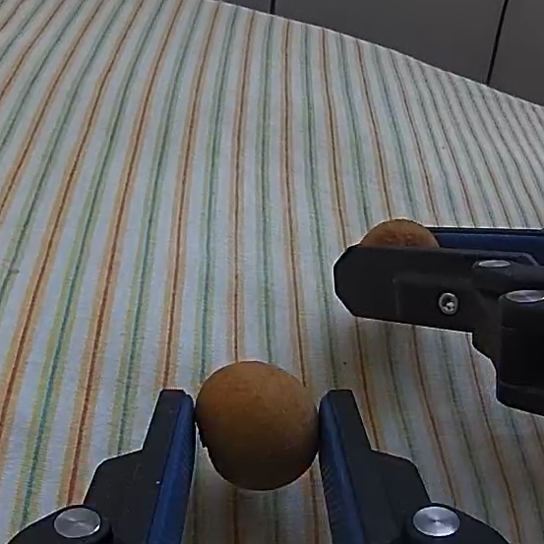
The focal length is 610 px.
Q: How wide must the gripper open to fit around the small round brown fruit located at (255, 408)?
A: Looks like 0.9 in.
